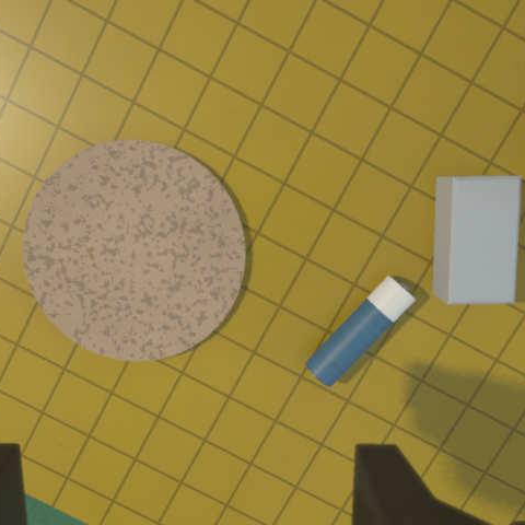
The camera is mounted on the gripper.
> In the tool frame, where vertically is pixel (77,160) compared with the gripper's line of pointing? No need to be exact.
Shift 53 millimetres up to line up.
> State the gripper-frame displacement from the fingertips to the coaster at (133,249). No need to be exact.
That's 35 millimetres left, 17 millimetres up and 137 millimetres forward.
> Determine the lateral and vertical displacement of the end effector required to align it with the block at (476,238) in the gripper frame. No need to be exact.
Translate 96 millimetres right and 25 millimetres up.
> does the battery at (360,330) fall within 80 millimetres of gripper tips
Yes or no?
no
> Distance and direction, both horizontal and vertical, from the gripper's aim to pixel (13,222)? No need to be exact.
Needs 86 millimetres left and 27 millimetres up to point at pixel (13,222).
> How far sideways must you move the gripper to be aligned with pixel (77,160)? No need to be exact.
57 millimetres left, more or less.
> For this image, determine the depth of the block at (476,238). No need to be exact.
Roughly 210 millimetres.
